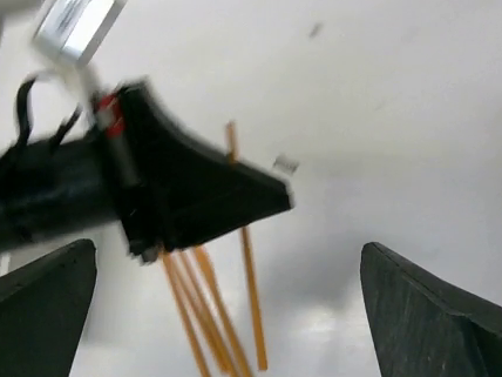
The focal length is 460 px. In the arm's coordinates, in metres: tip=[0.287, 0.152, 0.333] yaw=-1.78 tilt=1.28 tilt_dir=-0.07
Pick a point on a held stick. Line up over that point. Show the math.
Held stick: at (249, 261)
Where the gripper would land: (390, 330)
Offset right in the image ~ -0.134 m
Offset up in the image ~ 0.073 m
Image right, in the arm's axes = (cos(yaw), sin(yaw)) = (cos(-1.78), sin(-1.78)) = (-0.208, -0.978)
Image up, in the arm's axes = (-sin(yaw), cos(yaw)) = (0.978, -0.208)
Move = offset right * image right + offset up * image up = -0.134 * (-0.208, -0.978) + 0.073 * (0.978, -0.208) = (0.099, 0.116) m
New position = tip + move = (0.287, 0.152) + (0.099, 0.116) = (0.386, 0.268) m
Distance to move = sqrt(0.099**2 + 0.116**2) = 0.153 m
Lined up to begin with (within 0.02 m)? 0.153 >= 0.02, so no
